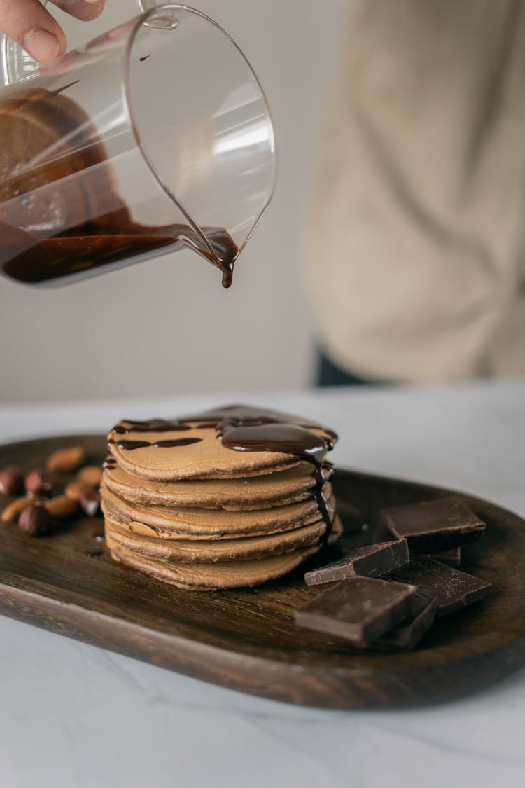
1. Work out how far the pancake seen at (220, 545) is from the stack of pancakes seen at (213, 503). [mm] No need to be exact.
19 mm.
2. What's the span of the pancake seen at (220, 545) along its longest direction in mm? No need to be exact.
100 mm.
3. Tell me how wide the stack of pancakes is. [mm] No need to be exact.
107 mm.
